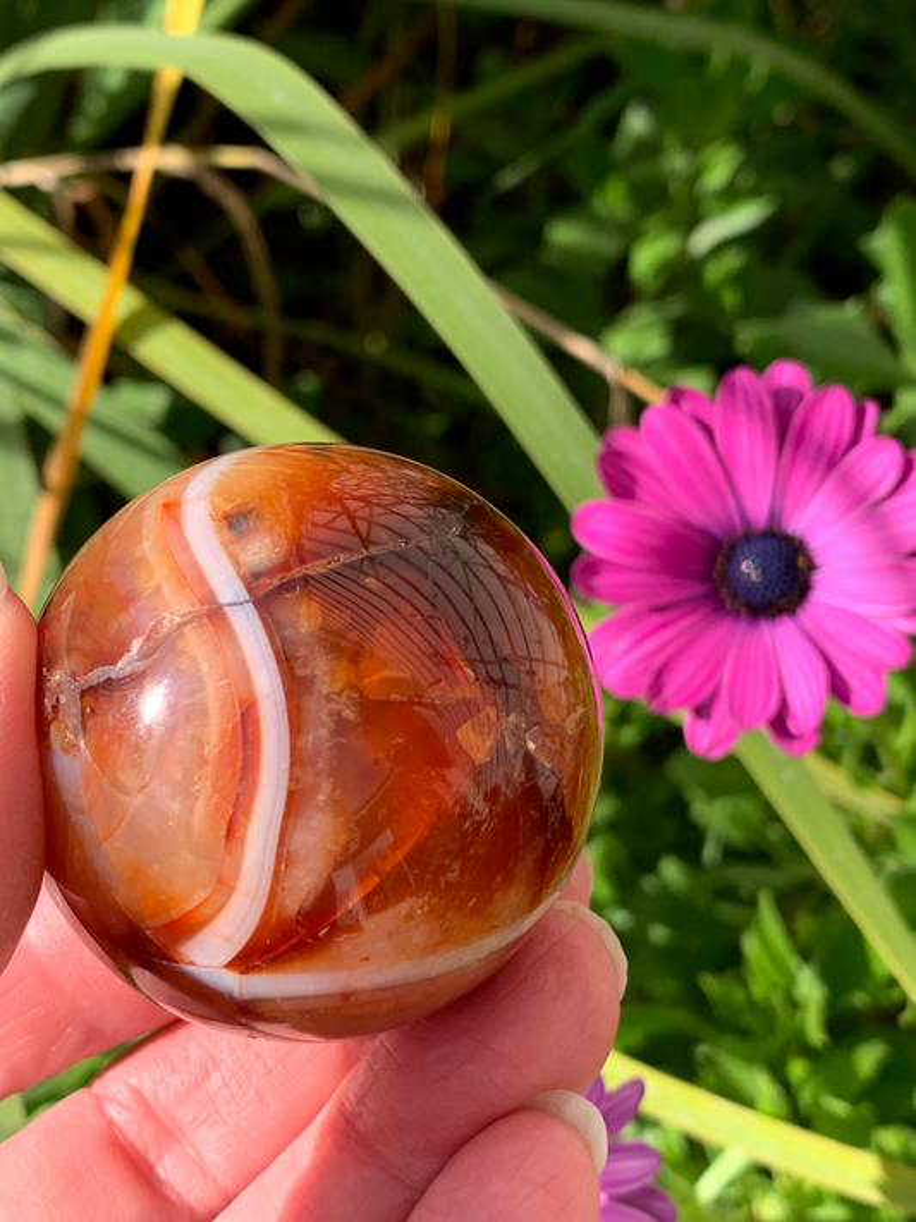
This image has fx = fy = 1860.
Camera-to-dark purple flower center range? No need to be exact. 263 millimetres.
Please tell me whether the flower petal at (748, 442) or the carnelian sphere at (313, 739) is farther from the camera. The flower petal.
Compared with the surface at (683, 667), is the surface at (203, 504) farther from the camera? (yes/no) No.
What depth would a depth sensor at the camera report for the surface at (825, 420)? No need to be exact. 257 millimetres.
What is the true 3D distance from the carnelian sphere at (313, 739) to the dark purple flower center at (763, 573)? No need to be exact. 91 millimetres.
